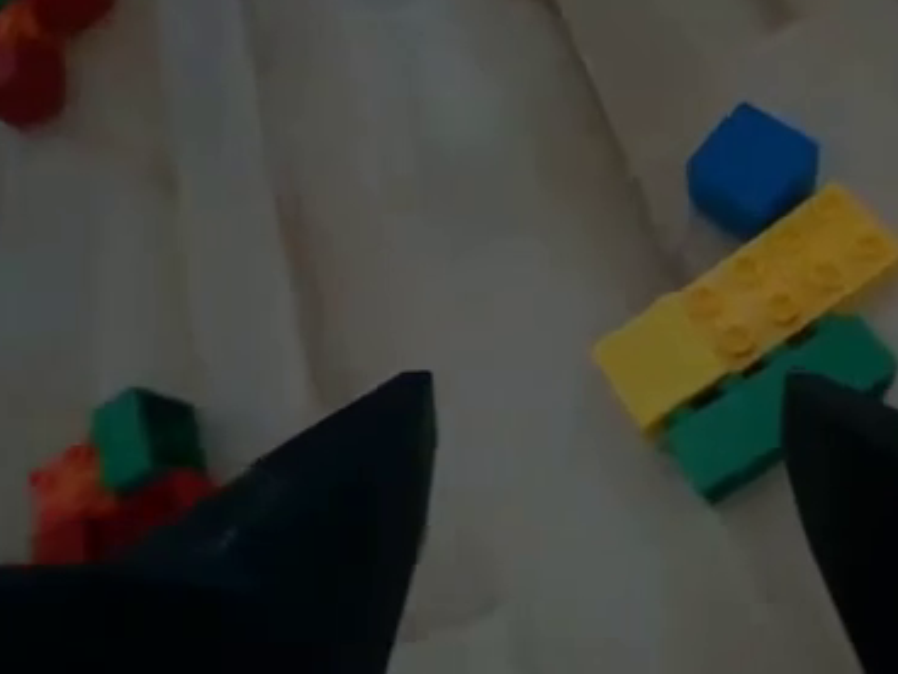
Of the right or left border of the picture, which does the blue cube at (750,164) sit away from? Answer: Left
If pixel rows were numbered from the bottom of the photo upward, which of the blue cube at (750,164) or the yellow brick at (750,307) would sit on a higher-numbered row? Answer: The blue cube
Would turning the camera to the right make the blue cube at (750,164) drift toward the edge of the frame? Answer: No
